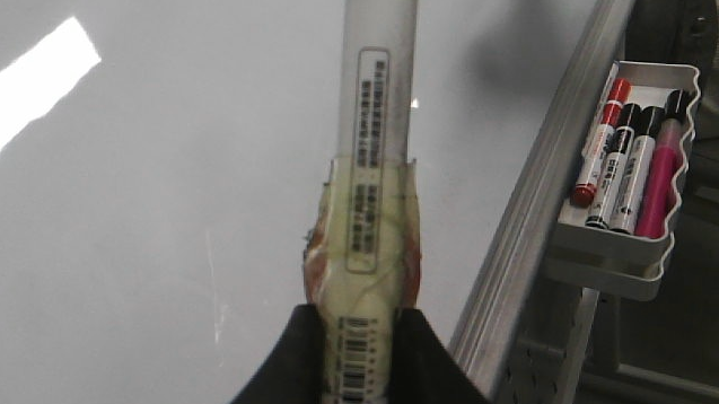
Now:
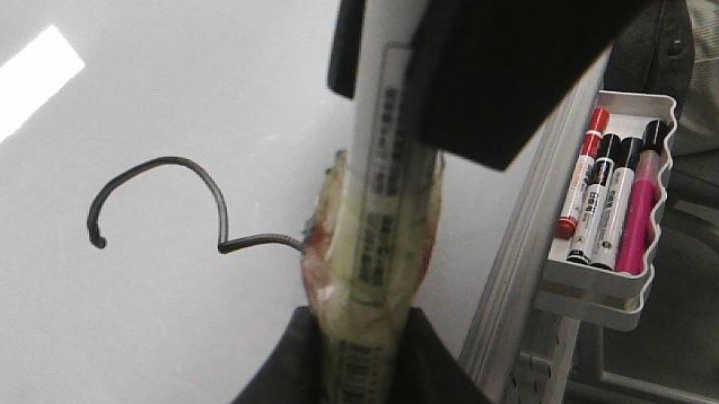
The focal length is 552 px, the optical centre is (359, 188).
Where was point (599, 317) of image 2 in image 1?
[617, 288]
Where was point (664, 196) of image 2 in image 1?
[686, 165]
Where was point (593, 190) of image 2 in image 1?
[612, 158]
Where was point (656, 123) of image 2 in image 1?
[678, 93]
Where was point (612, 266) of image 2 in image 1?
[631, 231]
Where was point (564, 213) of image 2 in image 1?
[582, 181]
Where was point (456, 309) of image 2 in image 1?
[468, 243]
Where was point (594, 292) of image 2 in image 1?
[612, 259]
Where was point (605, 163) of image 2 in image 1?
[625, 131]
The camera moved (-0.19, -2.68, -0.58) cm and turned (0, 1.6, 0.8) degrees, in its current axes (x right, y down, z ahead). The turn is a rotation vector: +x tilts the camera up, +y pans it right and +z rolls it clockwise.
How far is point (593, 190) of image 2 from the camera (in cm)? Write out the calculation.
In image 1: (612, 158)
Lens distortion: small
Without the rotation = (612, 158) rotated by (0, -1.6, -0.8) degrees = (593, 155)
Disparity in y = 155 - 190 = -35 px
Pixels from centre = 155 - 188 = -33 px
Depth = (focal length * move down - pixels from centre * move ahead) / disparity = (552 * (-2.68) - (-33) * (-0.58)) / (-35) = (-1479.36 - 19.14) / (-35) = -1498.5 / (-35) = 42.8 cm
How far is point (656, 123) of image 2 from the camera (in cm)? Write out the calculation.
In image 1: (678, 93)
Lens distortion: small
Without the rotation = (678, 93) rotated by (0, -1.6, -0.8) degrees = (656, 90)
Disparity in y = 90 - 123 = -33 px
Pixels from centre = 90 - 188 = -98 px
Depth = (focal length * move down - pixels from centre * move ahead) / disparity = (552 * (-2.68) - (-98) * (-0.58)) / (-33) = (-1479.36 - 56.84) / (-33) = -1536.2 / (-33) = 46.6 cm
